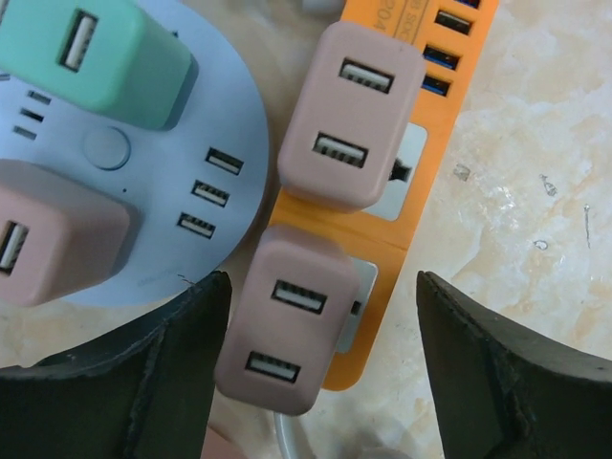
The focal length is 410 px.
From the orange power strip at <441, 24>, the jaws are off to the left as seen in the photo.
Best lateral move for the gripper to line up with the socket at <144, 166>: left.
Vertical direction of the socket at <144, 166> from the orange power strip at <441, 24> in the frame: down
